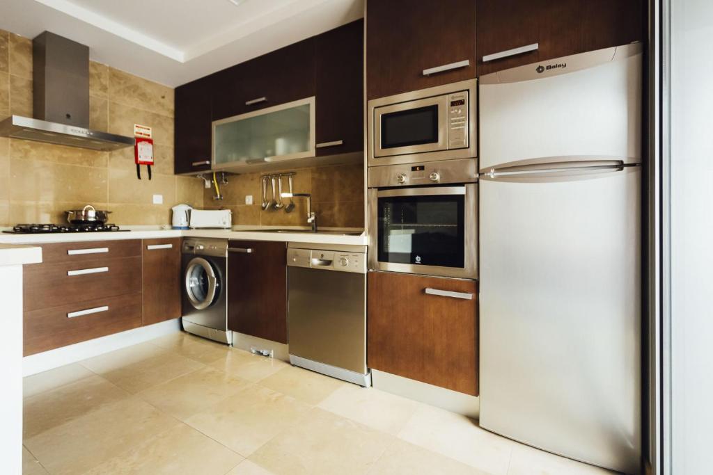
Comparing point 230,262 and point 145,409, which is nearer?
point 145,409

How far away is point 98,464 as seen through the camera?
135cm

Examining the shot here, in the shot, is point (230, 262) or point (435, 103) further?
point (230, 262)

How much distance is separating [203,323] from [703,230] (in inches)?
118

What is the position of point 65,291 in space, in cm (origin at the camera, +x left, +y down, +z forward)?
(192, 35, 221)

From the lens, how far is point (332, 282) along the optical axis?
207cm

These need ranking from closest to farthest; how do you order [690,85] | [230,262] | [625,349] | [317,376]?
1. [690,85]
2. [625,349]
3. [317,376]
4. [230,262]

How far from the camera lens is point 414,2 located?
180 cm

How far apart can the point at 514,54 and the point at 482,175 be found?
550 millimetres

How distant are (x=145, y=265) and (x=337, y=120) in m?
1.88

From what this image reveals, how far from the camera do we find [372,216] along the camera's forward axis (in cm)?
196

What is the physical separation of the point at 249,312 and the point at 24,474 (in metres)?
1.33

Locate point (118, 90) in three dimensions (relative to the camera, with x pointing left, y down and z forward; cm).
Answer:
(213, -131, 299)

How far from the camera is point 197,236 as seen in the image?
2787 millimetres

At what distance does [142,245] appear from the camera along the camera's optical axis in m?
2.64

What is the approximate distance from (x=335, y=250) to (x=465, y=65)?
1209 millimetres

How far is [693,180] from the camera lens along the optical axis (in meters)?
1.07

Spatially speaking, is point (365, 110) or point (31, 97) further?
point (31, 97)

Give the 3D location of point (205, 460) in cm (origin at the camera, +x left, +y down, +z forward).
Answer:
(62, 92, 138)

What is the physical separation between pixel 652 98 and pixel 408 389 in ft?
5.57

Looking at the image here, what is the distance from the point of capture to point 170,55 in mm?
2777

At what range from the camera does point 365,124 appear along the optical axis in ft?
6.47

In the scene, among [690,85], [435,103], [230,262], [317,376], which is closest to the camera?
[690,85]
